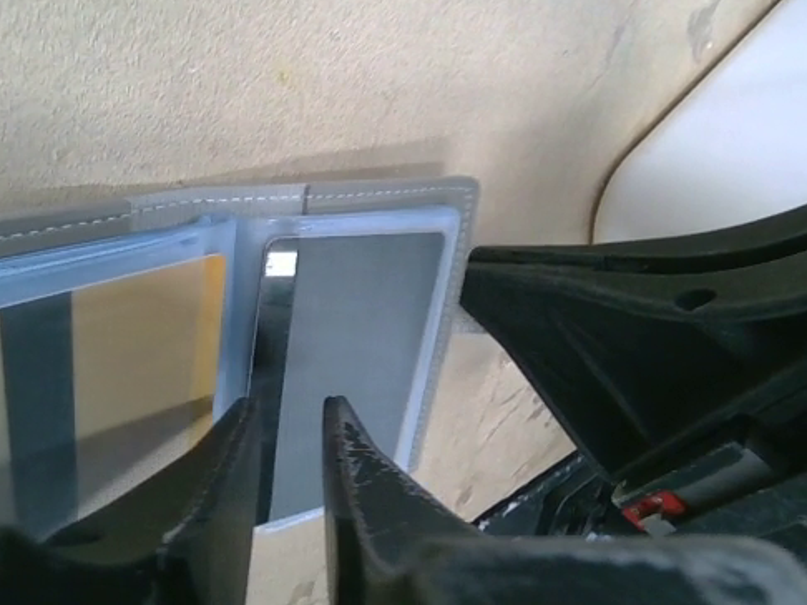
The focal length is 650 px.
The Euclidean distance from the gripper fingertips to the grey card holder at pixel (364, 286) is 0.039 m.
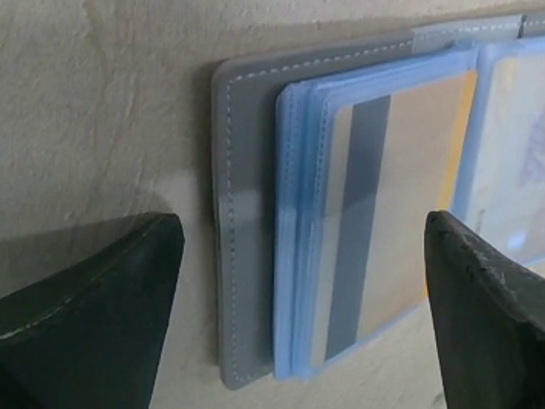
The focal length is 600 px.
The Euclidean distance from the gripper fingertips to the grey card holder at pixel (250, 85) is 0.037 m.
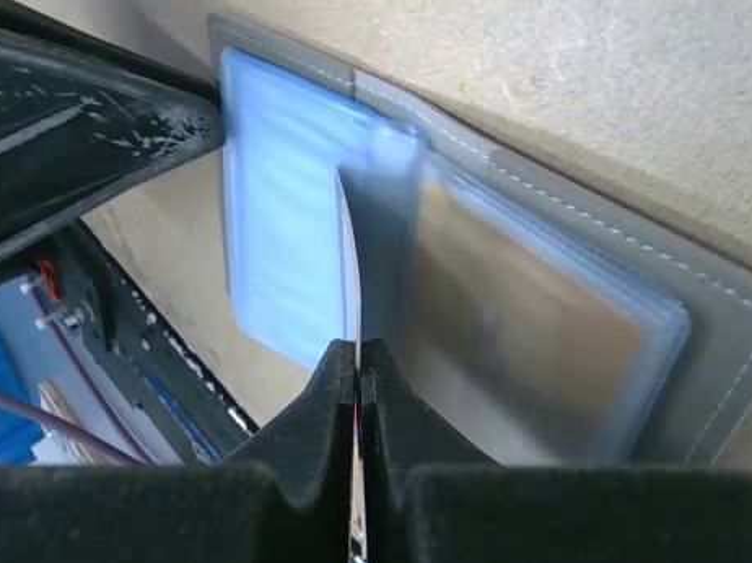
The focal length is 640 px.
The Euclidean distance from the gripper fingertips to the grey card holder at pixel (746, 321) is 0.079 m.
